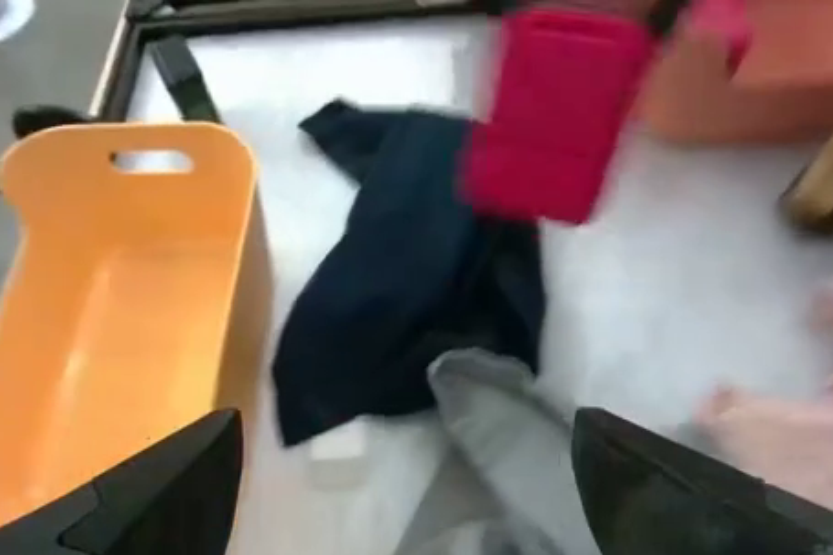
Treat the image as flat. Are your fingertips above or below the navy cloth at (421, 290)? Below.
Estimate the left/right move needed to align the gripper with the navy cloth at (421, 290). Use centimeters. Right 3.2 centimeters.
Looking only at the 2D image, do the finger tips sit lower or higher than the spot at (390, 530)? Higher.
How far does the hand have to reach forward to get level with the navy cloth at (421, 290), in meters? Roughly 0.302 meters.
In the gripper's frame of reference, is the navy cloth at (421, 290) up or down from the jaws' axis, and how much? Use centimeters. Down 5.6 centimeters.
